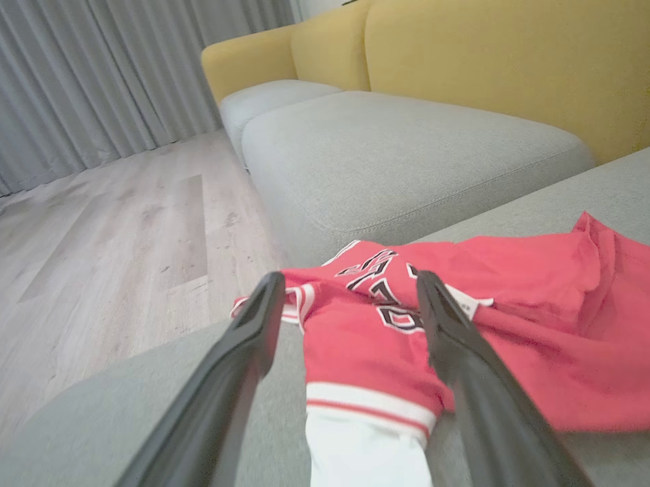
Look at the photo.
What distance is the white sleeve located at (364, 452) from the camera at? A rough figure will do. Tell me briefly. The depth is 6 inches.
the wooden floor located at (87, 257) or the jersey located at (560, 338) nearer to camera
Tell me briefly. The jersey is closer.
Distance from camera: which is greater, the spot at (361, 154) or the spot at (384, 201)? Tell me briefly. The spot at (361, 154) is more distant.
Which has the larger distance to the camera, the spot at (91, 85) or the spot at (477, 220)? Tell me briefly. The spot at (91, 85) lies farther out.
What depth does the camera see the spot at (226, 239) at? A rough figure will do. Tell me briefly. It's roughly 50 inches from the lens.
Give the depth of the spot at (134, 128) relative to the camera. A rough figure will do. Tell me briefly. The depth is 119 inches.
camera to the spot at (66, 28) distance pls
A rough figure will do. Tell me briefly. Around 102 inches.
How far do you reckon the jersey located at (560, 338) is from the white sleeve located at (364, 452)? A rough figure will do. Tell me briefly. It's about 5 inches.
